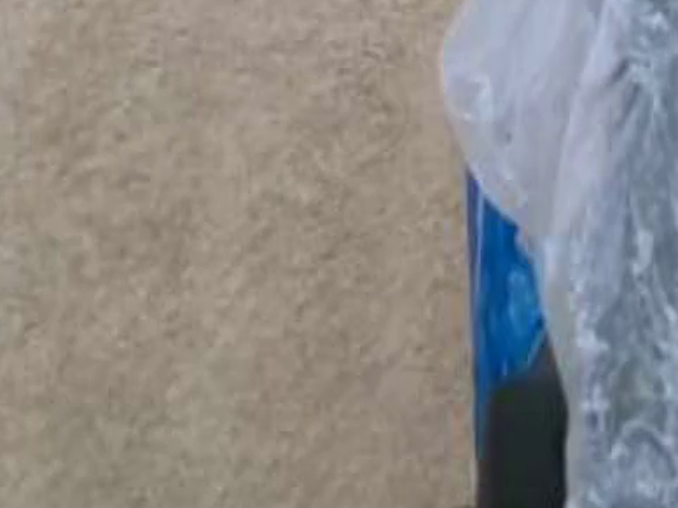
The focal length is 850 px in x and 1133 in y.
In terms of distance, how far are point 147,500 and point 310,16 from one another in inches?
6.83

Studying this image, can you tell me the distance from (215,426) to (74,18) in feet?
0.549

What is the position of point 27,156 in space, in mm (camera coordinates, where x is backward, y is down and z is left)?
(-419, -31, 133)

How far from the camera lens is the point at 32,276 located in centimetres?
40.2

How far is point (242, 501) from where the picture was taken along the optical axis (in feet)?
1.143

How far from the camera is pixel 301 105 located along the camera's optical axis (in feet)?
1.287

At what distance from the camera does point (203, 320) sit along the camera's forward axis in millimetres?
376

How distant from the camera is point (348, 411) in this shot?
34.4 cm

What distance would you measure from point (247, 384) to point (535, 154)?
0.244 m

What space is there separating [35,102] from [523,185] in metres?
0.334

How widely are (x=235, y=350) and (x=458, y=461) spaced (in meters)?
0.101

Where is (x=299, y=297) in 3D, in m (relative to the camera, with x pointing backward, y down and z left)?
(-0.366, 0.014, 0.014)

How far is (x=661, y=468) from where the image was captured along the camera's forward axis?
3.69 inches

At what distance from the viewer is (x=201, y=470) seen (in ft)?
1.172

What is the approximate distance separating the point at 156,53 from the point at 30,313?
10.3 cm

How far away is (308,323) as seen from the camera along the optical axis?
36.1cm

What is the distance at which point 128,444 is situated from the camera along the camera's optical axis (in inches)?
14.57

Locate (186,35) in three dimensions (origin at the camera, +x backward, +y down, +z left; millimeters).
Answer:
(-418, -73, 65)
